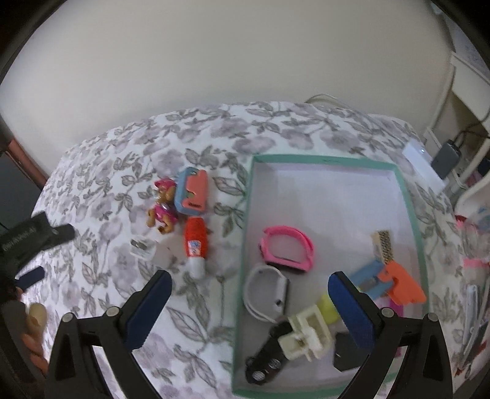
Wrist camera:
**Would the gripper, opening to 3 centimetres, be wide enough for the pink rubbery watch? Return a boolean.**
False

**in this photo, which way does the bed cover at x=99, y=187 have to slide to end up at the pink rubbery watch: right or left?**
right

**Which way, left or right, should the bed cover at x=99, y=187 be dragged across the image to reach the teal-rimmed cardboard box at x=339, y=201?**
right

**Which way in the image, up or down, should the robot move the bed cover at x=99, y=187 to put it at the pink rubbery watch?**
down

